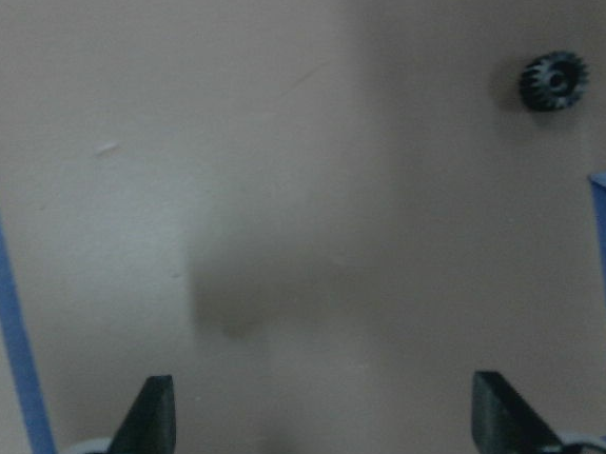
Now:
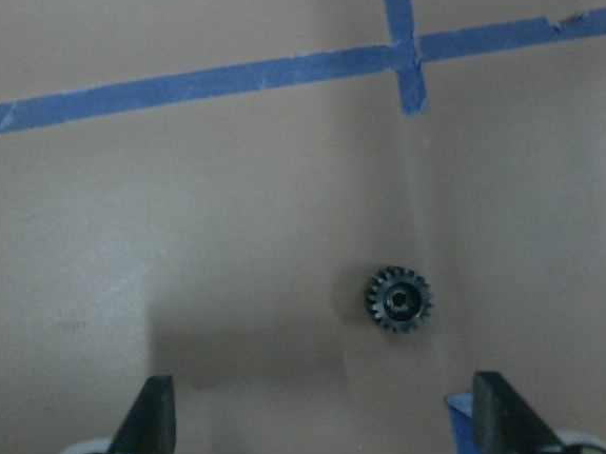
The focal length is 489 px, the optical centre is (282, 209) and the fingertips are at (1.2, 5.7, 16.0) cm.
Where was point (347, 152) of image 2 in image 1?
out of view
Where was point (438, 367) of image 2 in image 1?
[585, 146]
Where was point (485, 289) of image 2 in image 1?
out of view
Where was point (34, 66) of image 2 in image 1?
out of view
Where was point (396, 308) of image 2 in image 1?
[554, 88]
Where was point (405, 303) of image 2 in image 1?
[563, 81]
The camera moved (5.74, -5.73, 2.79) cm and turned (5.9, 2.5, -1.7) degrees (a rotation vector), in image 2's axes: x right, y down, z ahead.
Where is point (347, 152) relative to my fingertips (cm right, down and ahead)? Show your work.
Same point in image 1: out of view, so can't triangulate
Estimated depth: about 17.3 cm
Right of the camera = (x - centre x) * depth / focal length = (347 - 282) * 17.3 / 489 = 2.3 cm
Down from the camera = (y - centre y) * depth / focal length = (152 - 209) * 17.3 / 489 = -2.0 cm
Offset = (right, down, depth) - fingertips = (2.3, -2.0, 17.3) - (1.2, 5.7, 16.0) = (1.1, -7.7, 1.3) cm
Would the fingertips close on that exact spot? no
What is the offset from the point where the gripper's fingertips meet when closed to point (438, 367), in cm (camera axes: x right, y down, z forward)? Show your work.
Same point in image 1: (585, 146)
Lens distortion: small
Without the rotation = (585, 146) rotated by (-5.9, -2.5, 1.7) degrees = (555, 206)
Disparity in y = 206 - 367 = -161 px
Pixels from centre = 206 - 209 = -3 px
Depth = (focal length * move down - pixels from centre * move ahead) / disparity = (489 * (-5.73) - (-3) * 2.79) / (-161) = (-2801.97 - (-8.37)) / (-161) = -2793.6 / (-161) = 17.4 cm
Right of the camera = (x - centre x) * depth / focal length = (438 - 282) * 17.4 / 489 = 5.6 cm
Down from the camera = (y - centre y) * depth / focal length = (367 - 209) * 17.4 / 489 = 5.6 cm
Offset = (right, down, depth) - fingertips = (5.6, 5.6, 17.4) - (1.2, 5.7, 16.0) = (4.4, -0.1, 1.4) cm
Would the fingertips close on that exact spot? maybe
